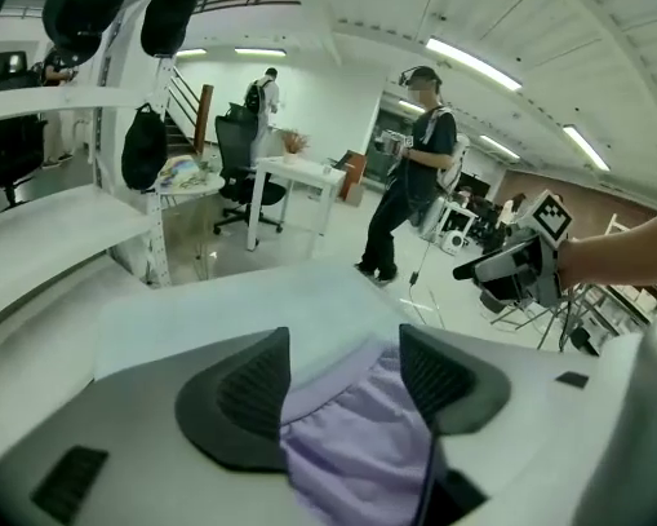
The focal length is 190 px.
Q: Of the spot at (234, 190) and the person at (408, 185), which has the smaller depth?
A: The person at (408, 185).
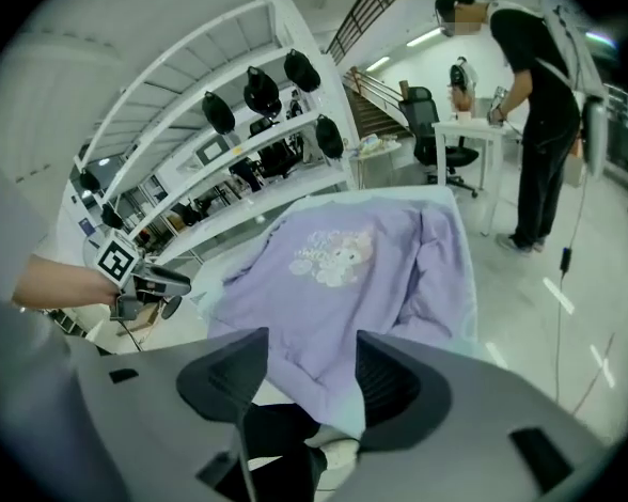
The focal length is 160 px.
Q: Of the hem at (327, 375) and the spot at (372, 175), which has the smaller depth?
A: The hem at (327, 375).
